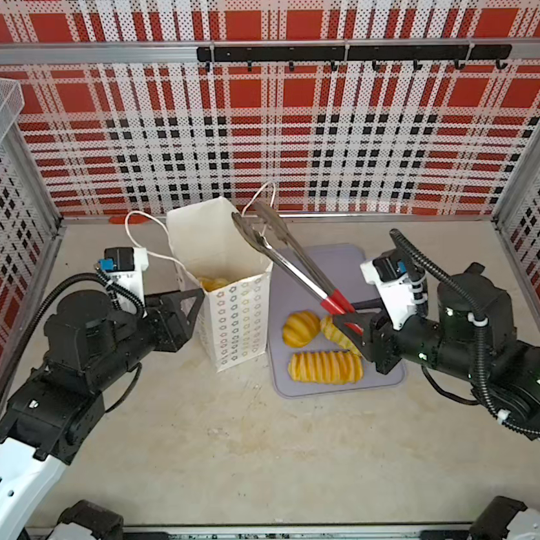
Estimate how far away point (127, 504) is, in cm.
80.7
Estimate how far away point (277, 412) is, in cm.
90.6
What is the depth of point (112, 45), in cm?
90.8
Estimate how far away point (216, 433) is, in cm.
88.2
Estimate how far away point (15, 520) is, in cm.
44.2
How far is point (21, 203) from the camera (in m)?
1.138
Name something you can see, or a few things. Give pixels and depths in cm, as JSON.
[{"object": "bottom ridged bread loaf", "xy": [309, 367], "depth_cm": 91.9}, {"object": "round striped bun", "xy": [300, 327], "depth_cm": 98.0}]
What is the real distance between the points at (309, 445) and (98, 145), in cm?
80.6
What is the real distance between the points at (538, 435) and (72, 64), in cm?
99.1
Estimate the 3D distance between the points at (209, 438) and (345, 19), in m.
0.820
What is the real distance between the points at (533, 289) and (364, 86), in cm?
63.7
